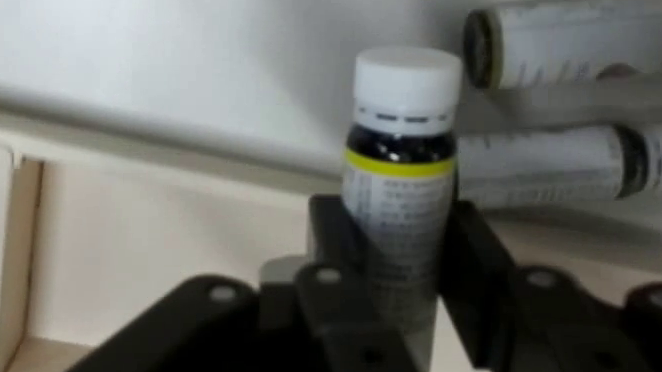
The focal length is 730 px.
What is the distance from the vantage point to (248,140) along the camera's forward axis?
0.805 feet

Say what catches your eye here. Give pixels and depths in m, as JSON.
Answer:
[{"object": "bottle", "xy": [404, 111], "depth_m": 0.149}]

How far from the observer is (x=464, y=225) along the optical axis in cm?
15.5

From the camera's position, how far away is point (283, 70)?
237 mm

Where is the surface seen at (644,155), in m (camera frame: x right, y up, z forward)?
(0.095, 0.010, 0.235)

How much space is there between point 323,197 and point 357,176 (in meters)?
0.016

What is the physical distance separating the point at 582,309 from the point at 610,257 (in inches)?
5.71

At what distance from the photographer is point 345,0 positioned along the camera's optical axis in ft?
0.752

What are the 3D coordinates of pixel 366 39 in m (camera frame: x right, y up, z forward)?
(0.011, 0.047, 0.235)

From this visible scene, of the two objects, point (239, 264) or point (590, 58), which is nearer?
point (590, 58)

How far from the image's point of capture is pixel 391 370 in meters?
0.097

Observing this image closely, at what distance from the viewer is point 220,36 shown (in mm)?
231

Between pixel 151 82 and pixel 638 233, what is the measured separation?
0.177m

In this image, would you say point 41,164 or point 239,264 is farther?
point 239,264

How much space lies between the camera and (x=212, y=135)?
24.4 cm

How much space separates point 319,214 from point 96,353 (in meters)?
0.069

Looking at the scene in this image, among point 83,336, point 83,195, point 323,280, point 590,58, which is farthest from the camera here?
point 83,336

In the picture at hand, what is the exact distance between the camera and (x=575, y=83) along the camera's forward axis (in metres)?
0.244
